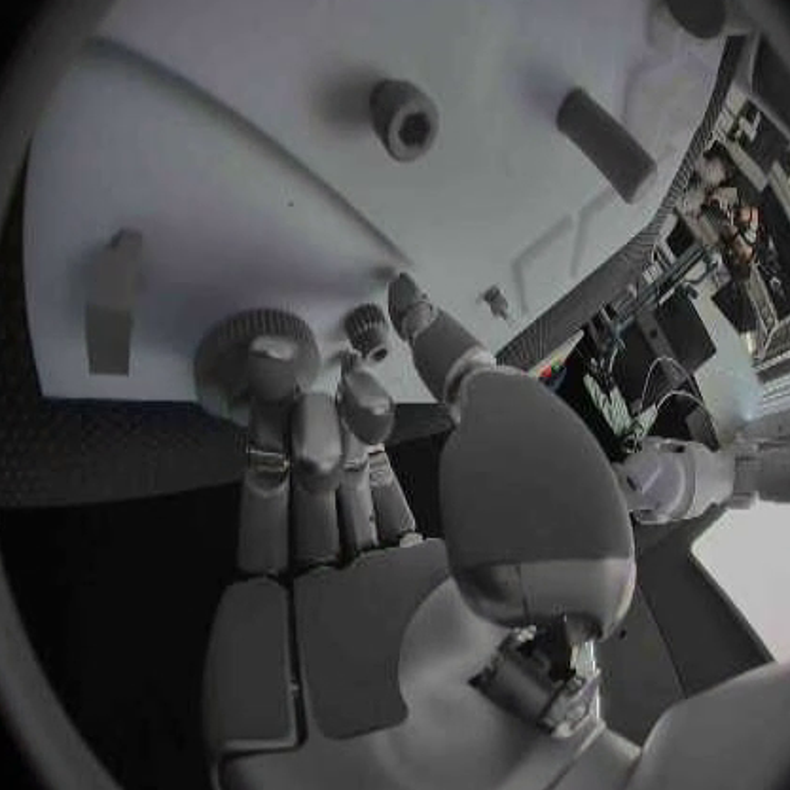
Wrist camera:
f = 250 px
(1) Width of the round toothed gear located at <368, 328> please.
Solution: 2.0cm
(2) camera to the round toothed gear located at <368, 328> distance pls
Solution: 12.0cm
